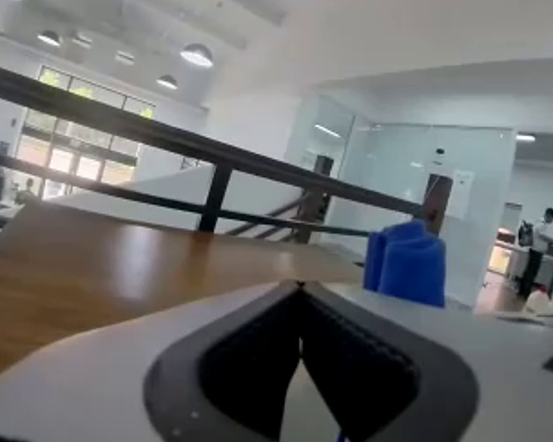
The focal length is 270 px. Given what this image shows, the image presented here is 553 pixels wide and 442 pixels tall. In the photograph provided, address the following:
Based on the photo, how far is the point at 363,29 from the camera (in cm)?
246.2

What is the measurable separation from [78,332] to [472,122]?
4439 millimetres

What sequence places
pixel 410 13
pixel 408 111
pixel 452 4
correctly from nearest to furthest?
1. pixel 452 4
2. pixel 410 13
3. pixel 408 111

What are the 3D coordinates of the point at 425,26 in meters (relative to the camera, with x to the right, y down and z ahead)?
(1.346, -1.682, 1.836)

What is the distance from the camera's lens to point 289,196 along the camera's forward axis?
291.0 cm

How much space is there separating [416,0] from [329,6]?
1558 millimetres

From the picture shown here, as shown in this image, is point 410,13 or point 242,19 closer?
point 410,13

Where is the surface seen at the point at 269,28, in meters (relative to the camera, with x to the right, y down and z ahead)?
(-0.172, -3.476, 4.177)

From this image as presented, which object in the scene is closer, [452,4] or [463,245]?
[452,4]

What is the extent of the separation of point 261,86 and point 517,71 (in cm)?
371.0

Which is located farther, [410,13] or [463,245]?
[463,245]

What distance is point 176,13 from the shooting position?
4038mm

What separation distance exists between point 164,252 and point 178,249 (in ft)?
0.163

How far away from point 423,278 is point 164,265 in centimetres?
53.7

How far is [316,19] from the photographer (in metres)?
3.195

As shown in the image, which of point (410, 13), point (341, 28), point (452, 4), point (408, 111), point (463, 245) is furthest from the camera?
point (408, 111)

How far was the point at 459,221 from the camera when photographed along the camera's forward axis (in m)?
3.384

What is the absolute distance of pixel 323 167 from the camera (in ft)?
9.751

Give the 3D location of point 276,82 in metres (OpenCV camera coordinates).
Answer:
(-0.016, -2.115, 3.843)

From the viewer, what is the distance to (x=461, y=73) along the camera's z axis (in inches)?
68.56

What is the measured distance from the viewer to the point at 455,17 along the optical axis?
158.6cm

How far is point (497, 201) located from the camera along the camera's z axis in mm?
2990

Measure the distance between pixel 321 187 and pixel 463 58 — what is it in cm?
167.6
